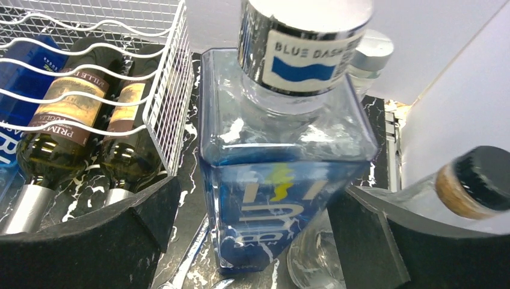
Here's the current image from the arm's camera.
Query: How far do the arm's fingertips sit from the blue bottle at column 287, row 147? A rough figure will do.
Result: 75 millimetres
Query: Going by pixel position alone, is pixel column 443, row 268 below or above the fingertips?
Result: below
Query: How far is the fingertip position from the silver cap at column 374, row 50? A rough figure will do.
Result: 120 millimetres
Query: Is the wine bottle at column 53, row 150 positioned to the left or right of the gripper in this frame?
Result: left
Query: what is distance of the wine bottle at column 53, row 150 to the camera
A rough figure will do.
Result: 295 millimetres
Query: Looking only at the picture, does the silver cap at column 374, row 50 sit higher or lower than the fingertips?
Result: higher
